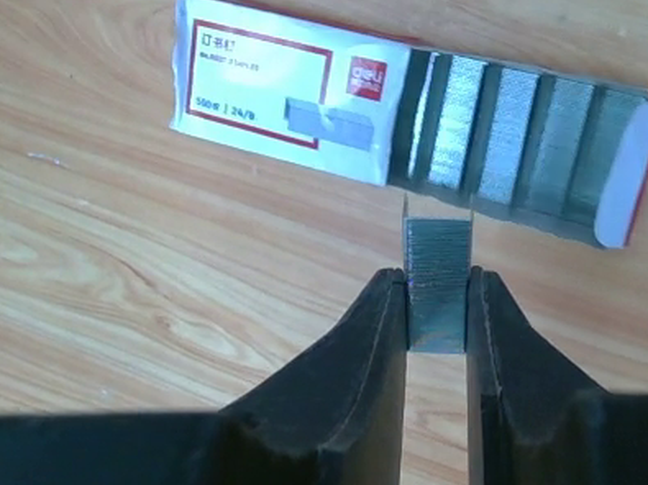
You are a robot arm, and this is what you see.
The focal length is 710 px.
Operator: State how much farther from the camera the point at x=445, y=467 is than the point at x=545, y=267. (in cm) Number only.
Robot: 3.2
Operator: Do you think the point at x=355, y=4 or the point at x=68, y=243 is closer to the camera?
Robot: point at x=355, y=4
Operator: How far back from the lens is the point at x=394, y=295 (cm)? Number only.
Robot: 12.9
